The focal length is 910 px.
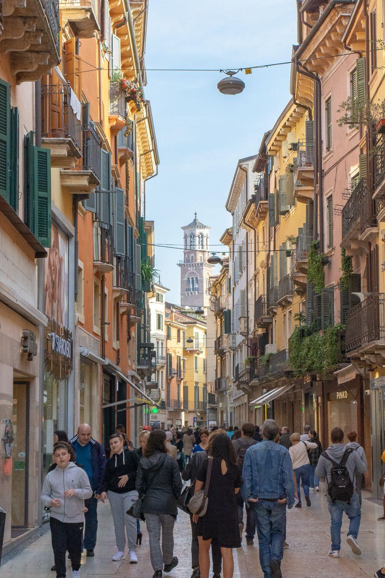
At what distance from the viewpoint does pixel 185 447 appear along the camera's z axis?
32.9 m

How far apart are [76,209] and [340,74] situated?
12.9m

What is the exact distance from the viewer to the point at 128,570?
11102mm

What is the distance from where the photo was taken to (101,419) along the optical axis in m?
25.2

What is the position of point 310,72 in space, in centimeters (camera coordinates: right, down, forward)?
(415, -762, 3206)

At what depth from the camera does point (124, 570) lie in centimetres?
1109

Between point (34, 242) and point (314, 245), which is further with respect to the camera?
point (314, 245)

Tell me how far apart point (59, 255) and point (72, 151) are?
107 inches

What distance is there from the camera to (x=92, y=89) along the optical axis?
79.9 feet

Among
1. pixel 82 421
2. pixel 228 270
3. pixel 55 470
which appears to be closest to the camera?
pixel 55 470

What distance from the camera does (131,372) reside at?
37.2 metres

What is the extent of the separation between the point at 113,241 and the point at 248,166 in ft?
108

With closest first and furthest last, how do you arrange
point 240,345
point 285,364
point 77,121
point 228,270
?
point 77,121, point 285,364, point 240,345, point 228,270

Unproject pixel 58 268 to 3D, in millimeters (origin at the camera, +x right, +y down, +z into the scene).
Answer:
(-2646, -400, 17984)

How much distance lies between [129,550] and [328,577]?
2788 millimetres

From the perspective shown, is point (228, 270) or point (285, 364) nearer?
point (285, 364)

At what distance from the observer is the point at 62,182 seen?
59.5 ft

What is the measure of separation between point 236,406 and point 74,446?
5550cm

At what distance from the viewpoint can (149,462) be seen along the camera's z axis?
1077 centimetres

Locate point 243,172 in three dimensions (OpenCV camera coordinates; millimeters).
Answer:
(3366, -7770, 60469)

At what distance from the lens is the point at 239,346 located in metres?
62.0

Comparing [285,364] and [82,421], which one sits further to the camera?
[285,364]

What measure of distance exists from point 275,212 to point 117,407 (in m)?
14.8
